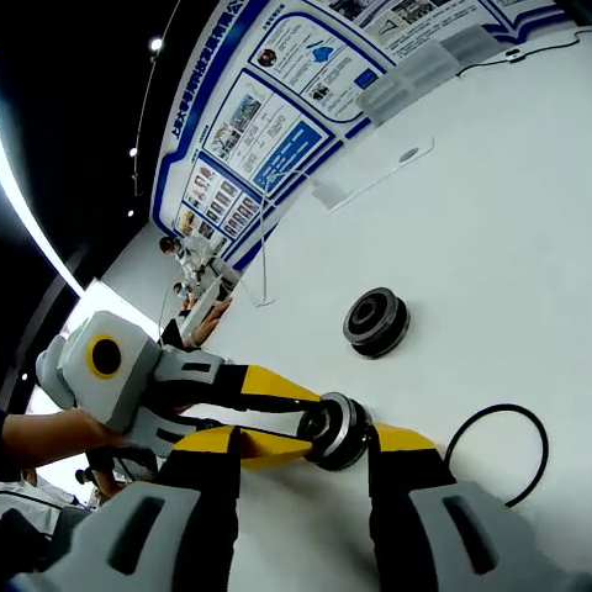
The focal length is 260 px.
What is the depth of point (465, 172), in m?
0.191
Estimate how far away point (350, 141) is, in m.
1.852
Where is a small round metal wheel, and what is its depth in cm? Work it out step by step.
Pixel: (378, 320)
Opposite edges: (353, 346), (400, 299)
Size in pixels = √((400 - 353)² + (346 - 299)²) = 66 px
True size ≈ 4.0 cm
Distance from the camera = focal length × true size / size in pixels = 260 × 4.0 / 66 = 15.8 cm
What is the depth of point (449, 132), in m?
0.272
